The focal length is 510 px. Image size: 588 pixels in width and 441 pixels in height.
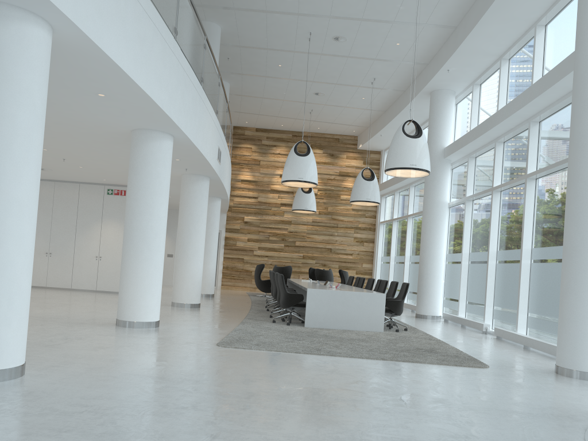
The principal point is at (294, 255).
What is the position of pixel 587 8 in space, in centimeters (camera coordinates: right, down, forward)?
(374, -315, 649)

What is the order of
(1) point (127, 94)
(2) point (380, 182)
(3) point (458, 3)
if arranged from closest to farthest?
(1) point (127, 94) < (3) point (458, 3) < (2) point (380, 182)

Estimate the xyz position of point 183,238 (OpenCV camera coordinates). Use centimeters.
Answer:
(-256, -41, 1177)

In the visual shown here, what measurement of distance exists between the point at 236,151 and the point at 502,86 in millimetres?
11826

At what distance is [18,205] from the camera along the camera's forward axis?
4.26 m

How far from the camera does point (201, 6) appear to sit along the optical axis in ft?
36.7

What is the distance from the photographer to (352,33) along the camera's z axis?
12.0 metres

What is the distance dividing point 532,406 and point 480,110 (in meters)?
9.83

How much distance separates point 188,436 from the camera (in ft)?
10.6

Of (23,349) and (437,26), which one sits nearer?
(23,349)

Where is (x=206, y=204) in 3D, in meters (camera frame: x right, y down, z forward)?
(-2.07, -1.20, 12.01)

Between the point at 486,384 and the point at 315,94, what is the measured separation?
1274 centimetres

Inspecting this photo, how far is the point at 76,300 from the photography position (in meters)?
11.7

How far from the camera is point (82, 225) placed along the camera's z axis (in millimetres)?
14480

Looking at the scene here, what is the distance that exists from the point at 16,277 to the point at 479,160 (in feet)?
36.5

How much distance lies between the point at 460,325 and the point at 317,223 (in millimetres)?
9549

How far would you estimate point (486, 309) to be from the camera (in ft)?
36.7

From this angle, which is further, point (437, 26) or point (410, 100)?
point (410, 100)

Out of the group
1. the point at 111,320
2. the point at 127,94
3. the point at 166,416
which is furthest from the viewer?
the point at 111,320

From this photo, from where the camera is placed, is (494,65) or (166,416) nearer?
(166,416)

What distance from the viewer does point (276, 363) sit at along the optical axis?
5844 mm

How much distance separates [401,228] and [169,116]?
12.8 meters

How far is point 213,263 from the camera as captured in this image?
15.7 meters
